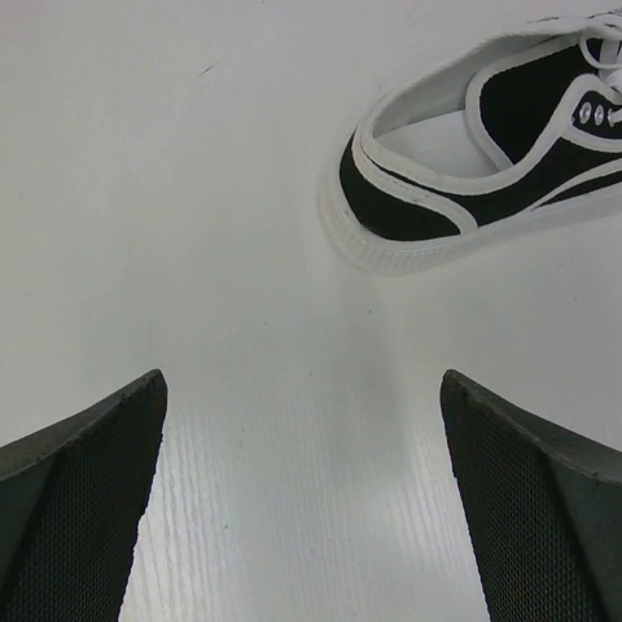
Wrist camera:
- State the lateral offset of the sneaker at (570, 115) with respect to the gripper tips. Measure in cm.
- 11.4 cm right
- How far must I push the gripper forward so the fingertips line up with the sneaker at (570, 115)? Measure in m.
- About 0.119 m
